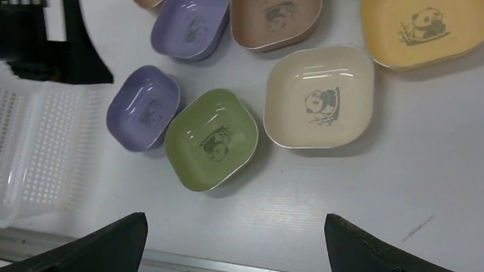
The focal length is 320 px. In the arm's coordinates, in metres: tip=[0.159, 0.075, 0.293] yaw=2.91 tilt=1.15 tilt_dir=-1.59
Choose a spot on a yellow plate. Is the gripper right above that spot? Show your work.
Yellow plate: at (414, 29)
Going straight down, the gripper lands at: (336, 244)
Offset right in the image ≈ 0.118 m
Offset up in the image ≈ 0.276 m
Image right, in the arm's axes = (cos(yaw), sin(yaw)) = (cos(2.91), sin(2.91)) = (-0.973, 0.230)
Image up, in the arm's axes = (-sin(yaw), cos(yaw)) = (-0.230, -0.973)
Move = offset right × image right + offset up × image up = 0.118 × (-0.973, 0.230) + 0.276 × (-0.230, -0.973) = (-0.178, -0.241) m
New position = tip + move = (0.159, 0.075) + (-0.178, -0.241) = (-0.019, -0.166) m
Length of the move = √((-0.178)² + (-0.241)²) = 0.300 m
Lined up (within 0.02 m)? 0.300 ≥ 0.02, so no
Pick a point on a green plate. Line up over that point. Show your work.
Green plate: at (211, 138)
Going straight down, the gripper lands at: (336, 244)
Offset right in the image ≈ -0.184 m
Offset up in the image ≈ 0.167 m
Image right, in the arm's axes = (cos(yaw), sin(yaw)) = (cos(2.91), sin(2.91)) = (-0.973, 0.230)
Image up, in the arm's axes = (-sin(yaw), cos(yaw)) = (-0.230, -0.973)
Move = offset right × image right + offset up × image up = -0.184 × (-0.973, 0.230) + 0.167 × (-0.230, -0.973) = (0.141, -0.205) m
New position = tip + move = (0.159, 0.075) + (0.141, -0.205) = (0.300, -0.130) m
Length of the move = √(0.141² + (-0.205)²) = 0.249 m
Lined up to begin with (within 0.02 m)? 0.249 ≥ 0.02, so no
